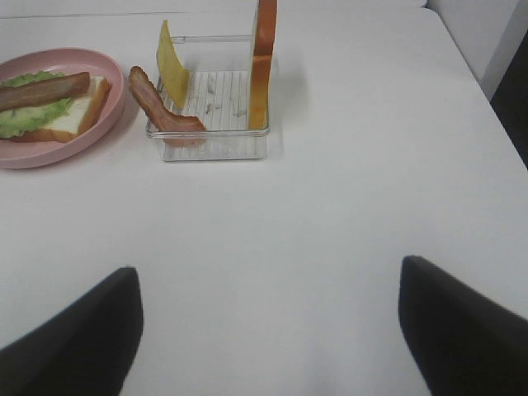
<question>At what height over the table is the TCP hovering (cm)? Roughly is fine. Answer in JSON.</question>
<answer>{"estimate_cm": 23}</answer>
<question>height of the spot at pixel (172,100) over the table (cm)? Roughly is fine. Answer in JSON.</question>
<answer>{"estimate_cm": 2}</answer>
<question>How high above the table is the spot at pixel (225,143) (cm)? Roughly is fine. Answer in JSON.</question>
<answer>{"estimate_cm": 3}</answer>
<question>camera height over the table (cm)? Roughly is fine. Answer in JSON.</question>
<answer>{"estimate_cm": 35}</answer>
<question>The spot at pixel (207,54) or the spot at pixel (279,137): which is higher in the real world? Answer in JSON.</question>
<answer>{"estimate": "spot at pixel (207,54)"}</answer>
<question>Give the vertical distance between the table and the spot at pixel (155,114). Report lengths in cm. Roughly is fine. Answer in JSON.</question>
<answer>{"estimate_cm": 5}</answer>
